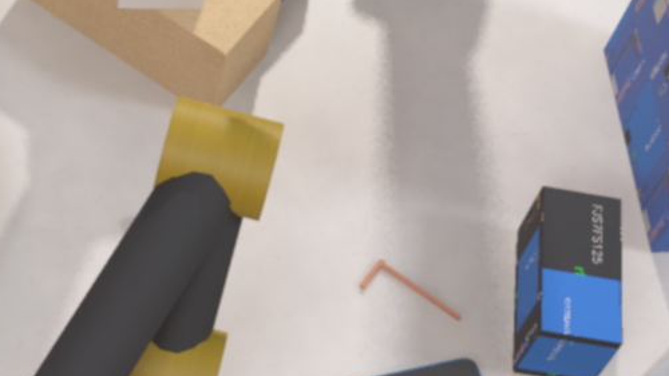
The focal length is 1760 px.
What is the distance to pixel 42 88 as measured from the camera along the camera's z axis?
4.626 feet

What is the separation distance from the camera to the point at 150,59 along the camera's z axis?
1411mm

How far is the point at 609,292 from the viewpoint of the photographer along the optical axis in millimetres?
1324

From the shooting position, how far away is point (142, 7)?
4.432 ft

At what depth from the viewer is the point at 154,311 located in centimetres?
103.0

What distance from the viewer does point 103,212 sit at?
1364mm

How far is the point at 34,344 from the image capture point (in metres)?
1.298

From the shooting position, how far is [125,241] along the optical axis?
1.043 m

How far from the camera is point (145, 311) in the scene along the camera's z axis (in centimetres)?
102.5
